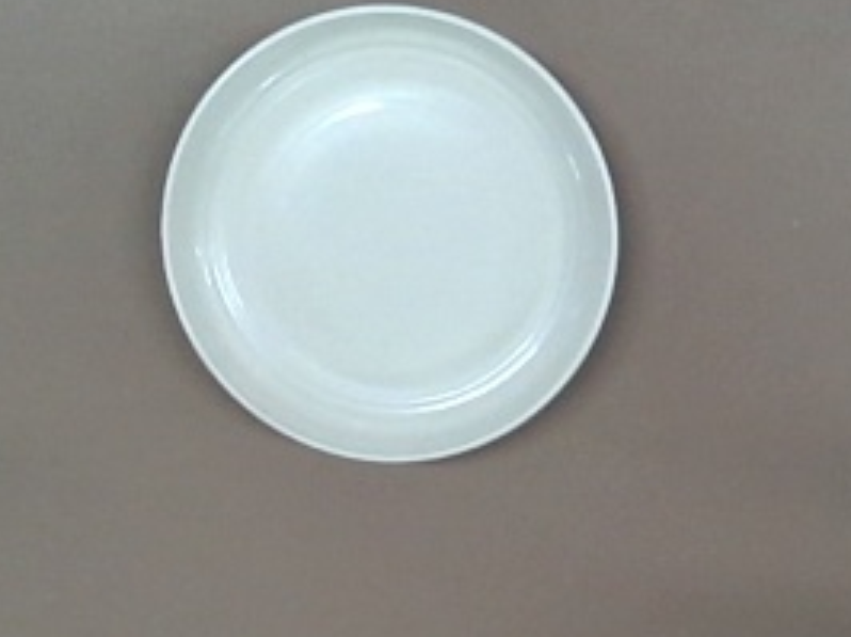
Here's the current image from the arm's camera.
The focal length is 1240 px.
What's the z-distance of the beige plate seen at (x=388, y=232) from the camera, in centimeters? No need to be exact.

56 centimetres.

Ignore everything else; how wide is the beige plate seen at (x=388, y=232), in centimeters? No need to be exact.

20 centimetres.

